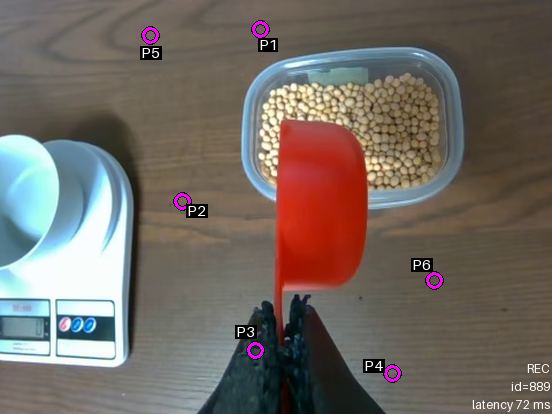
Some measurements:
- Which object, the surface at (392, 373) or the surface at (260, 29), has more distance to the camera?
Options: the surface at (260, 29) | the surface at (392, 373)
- the surface at (260, 29)
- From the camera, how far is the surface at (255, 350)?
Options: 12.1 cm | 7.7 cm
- 7.7 cm
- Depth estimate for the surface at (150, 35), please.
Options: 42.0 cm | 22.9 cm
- 42.0 cm
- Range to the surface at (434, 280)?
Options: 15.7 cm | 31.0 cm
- 31.0 cm
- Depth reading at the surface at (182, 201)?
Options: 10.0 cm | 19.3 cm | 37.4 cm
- 37.4 cm
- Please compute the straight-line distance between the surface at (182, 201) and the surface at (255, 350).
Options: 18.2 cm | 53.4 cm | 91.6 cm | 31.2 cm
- 31.2 cm
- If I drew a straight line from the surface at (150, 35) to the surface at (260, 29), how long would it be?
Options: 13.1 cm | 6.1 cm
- 13.1 cm
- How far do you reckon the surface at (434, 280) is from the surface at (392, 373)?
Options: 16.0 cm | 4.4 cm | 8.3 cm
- 8.3 cm
